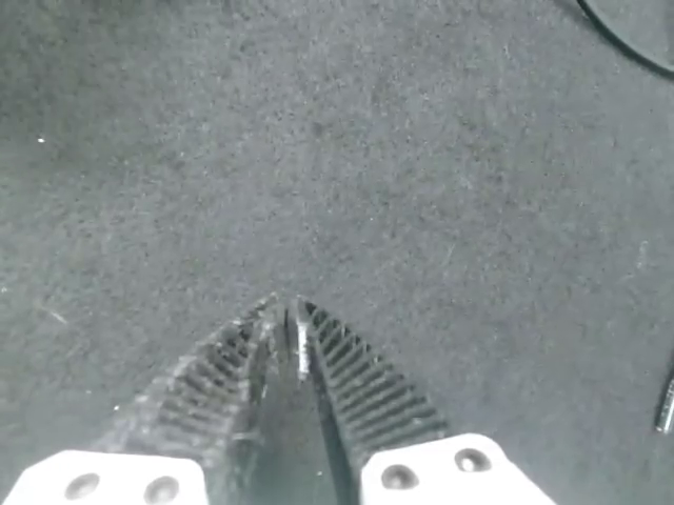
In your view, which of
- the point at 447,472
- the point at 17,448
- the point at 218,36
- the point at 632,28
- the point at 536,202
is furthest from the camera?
the point at 632,28

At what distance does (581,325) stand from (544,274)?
24mm

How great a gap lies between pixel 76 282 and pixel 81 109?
0.050 m

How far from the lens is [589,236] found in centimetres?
18.9

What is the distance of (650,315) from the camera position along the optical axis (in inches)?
7.56

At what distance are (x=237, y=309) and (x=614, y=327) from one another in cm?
14.4

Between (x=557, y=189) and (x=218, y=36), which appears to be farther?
(x=557, y=189)

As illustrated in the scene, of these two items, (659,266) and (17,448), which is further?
(659,266)

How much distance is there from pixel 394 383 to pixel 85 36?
0.438ft

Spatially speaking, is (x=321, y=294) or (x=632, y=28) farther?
(x=632, y=28)

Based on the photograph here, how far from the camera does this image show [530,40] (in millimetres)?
198

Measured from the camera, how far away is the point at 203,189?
14.6 cm

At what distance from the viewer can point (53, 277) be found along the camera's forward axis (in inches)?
5.13

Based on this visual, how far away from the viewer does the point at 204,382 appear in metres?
0.096

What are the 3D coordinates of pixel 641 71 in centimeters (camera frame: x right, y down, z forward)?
(14.0, -7.9, 21.5)

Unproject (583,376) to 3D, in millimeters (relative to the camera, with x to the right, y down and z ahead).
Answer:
(93, 48, 177)

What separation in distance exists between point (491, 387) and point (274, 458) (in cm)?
7.8

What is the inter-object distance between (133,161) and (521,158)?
0.140 metres

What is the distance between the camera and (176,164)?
0.145 m

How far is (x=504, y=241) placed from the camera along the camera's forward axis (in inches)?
6.96

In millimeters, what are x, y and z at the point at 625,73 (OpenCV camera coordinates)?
(130, -77, 212)

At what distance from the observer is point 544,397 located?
170 mm

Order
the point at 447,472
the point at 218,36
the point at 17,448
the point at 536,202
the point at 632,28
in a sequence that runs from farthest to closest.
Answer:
1. the point at 632,28
2. the point at 536,202
3. the point at 218,36
4. the point at 17,448
5. the point at 447,472
